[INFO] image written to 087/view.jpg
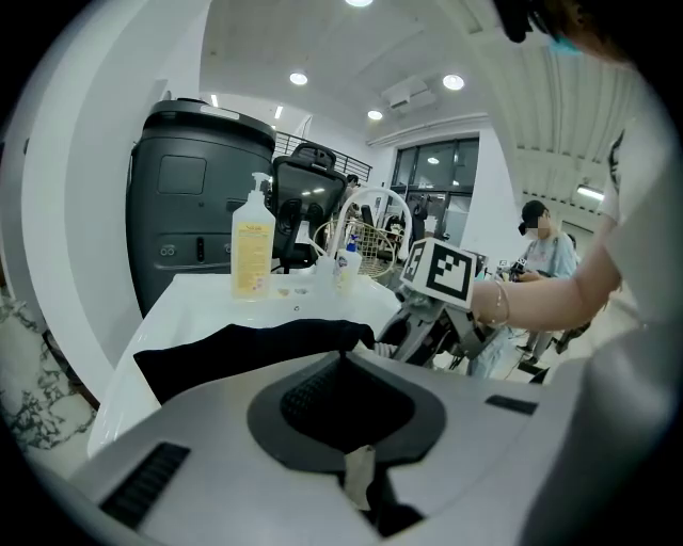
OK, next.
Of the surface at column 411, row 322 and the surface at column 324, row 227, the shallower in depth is the surface at column 411, row 322.
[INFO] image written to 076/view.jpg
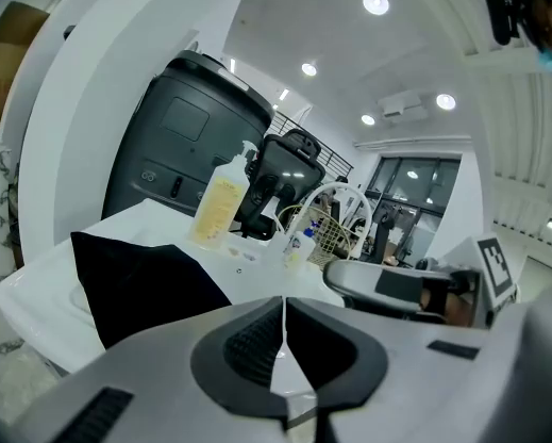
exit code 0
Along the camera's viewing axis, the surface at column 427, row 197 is 3658 millimeters out.
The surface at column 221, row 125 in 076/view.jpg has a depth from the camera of 563 millimeters.
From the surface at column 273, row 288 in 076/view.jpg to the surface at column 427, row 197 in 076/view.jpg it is 5561 millimeters.
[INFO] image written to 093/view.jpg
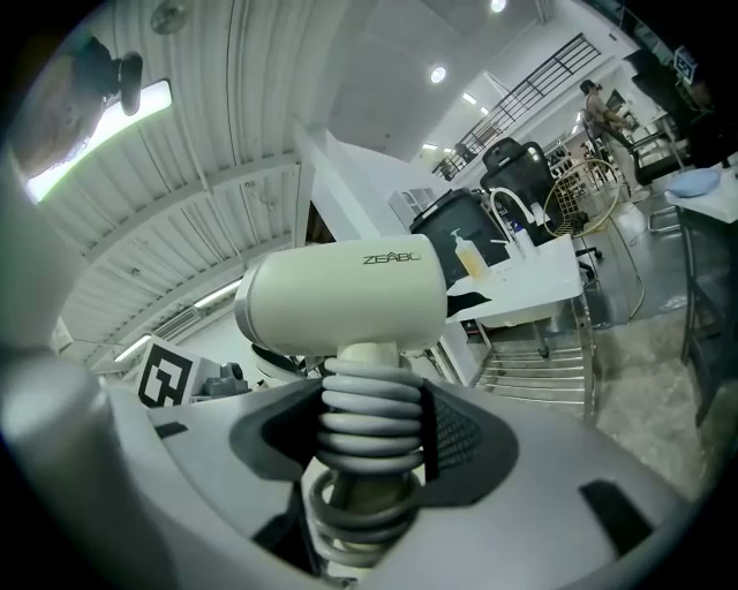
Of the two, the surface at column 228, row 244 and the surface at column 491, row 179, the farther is the surface at column 228, row 244.
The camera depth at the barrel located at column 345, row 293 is 97 millimeters.
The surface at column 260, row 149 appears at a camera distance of 1307 millimeters.
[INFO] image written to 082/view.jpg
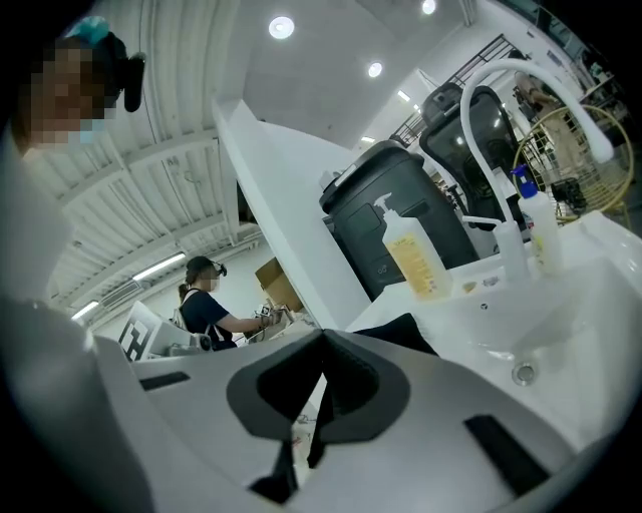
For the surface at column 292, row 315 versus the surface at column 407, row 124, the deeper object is the surface at column 407, row 124.
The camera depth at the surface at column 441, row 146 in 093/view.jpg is 4479 millimeters.
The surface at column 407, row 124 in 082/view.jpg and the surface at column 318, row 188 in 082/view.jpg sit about 4763 millimeters from each other.
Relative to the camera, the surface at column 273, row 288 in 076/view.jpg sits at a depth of 514 millimeters.
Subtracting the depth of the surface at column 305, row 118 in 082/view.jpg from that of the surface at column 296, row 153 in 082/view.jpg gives -963 millimeters.
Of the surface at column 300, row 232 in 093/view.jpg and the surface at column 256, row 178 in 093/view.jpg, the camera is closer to the surface at column 256, row 178 in 093/view.jpg.
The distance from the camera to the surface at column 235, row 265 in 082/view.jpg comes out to 3218 millimeters.
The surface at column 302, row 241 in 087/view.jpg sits 1069 millimeters from the camera.
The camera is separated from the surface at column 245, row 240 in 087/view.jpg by 324 millimeters.
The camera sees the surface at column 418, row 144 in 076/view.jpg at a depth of 3806 millimeters.
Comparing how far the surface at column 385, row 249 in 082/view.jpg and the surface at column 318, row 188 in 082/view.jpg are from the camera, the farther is the surface at column 318, row 188 in 082/view.jpg.
